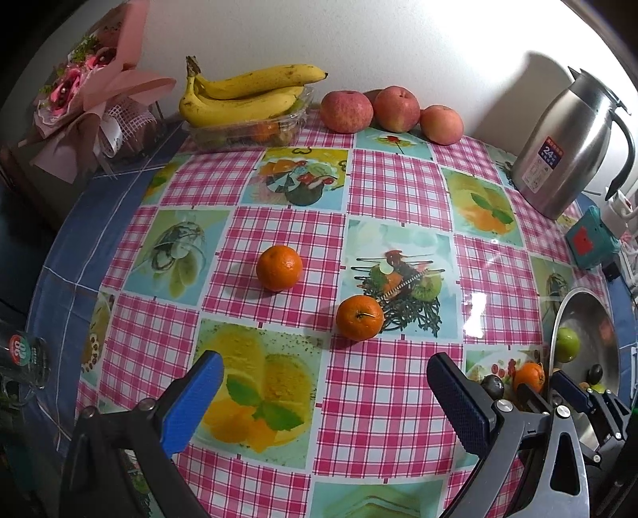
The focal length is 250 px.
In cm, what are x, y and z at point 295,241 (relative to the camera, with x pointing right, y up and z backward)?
(-2.8, 3.9, -24.1)

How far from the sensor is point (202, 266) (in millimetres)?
230

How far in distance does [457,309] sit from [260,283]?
0.185 metres

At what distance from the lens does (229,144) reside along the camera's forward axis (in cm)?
30.0

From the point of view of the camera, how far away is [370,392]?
0.601ft

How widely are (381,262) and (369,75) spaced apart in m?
0.323

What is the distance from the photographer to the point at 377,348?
199mm

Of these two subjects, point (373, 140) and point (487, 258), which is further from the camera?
point (373, 140)

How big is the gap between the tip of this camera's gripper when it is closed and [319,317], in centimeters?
8.0

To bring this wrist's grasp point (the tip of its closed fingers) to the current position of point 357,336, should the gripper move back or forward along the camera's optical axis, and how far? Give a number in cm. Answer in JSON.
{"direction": "forward", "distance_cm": 5.3}

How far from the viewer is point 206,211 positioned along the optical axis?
25.8 centimetres

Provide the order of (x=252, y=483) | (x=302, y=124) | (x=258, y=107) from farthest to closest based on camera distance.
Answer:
(x=302, y=124) → (x=258, y=107) → (x=252, y=483)

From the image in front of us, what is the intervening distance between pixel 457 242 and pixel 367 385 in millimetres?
181

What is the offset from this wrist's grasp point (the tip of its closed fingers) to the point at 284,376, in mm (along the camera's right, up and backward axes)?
(-32, -44, -59)

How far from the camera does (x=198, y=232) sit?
247 mm

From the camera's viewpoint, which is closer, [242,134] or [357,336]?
[357,336]

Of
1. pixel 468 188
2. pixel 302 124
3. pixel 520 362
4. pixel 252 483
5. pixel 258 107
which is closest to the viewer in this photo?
pixel 252 483

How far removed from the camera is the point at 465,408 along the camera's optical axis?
0.228 ft

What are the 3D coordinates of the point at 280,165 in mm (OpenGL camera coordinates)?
(-54, 148, -287)

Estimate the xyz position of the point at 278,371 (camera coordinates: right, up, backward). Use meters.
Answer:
(-0.037, -0.075, -0.191)

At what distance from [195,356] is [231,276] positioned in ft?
0.276

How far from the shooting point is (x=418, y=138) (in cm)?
32.8

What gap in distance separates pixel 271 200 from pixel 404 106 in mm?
249

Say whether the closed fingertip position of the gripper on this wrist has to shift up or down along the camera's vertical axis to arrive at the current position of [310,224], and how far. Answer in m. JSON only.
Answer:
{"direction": "up", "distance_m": 0.092}

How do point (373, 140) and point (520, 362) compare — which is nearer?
point (520, 362)

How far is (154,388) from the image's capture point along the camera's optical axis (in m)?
0.177

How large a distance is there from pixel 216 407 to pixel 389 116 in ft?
1.395
